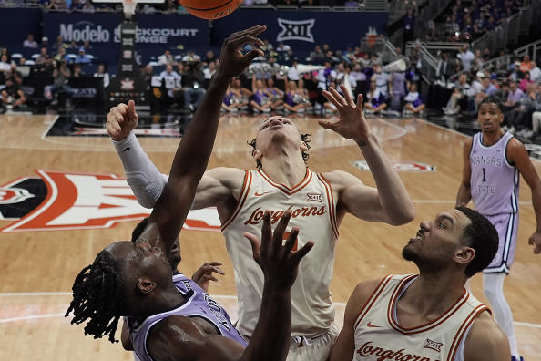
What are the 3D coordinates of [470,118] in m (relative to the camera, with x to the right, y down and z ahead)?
(5.41, -1.69, 24.69)

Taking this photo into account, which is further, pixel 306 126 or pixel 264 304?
pixel 306 126

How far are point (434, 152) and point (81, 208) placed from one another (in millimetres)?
8160

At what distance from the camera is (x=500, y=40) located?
29311 millimetres

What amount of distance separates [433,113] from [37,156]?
13.1m

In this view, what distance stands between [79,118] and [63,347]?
1651 centimetres

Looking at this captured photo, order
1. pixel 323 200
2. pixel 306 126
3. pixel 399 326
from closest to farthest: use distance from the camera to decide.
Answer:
pixel 399 326 → pixel 323 200 → pixel 306 126

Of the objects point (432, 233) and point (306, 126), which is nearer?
point (432, 233)

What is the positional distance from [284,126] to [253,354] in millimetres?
2072

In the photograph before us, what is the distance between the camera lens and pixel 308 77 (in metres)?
26.1

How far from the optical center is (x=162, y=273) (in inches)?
117

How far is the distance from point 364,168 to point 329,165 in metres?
0.63

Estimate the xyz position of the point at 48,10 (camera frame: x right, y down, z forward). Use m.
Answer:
(-6.75, -5.17, 28.94)

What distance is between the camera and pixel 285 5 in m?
30.3

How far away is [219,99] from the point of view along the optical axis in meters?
3.35

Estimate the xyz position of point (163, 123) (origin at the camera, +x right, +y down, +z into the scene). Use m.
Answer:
(-2.56, -1.36, 22.42)

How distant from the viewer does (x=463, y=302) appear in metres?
3.18

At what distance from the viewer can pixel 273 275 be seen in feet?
8.02

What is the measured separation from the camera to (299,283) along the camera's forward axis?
4175mm

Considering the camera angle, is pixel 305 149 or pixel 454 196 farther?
pixel 454 196

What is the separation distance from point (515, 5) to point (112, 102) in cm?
1382

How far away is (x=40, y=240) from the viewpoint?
10.7m

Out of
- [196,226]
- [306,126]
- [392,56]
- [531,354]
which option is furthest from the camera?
[392,56]
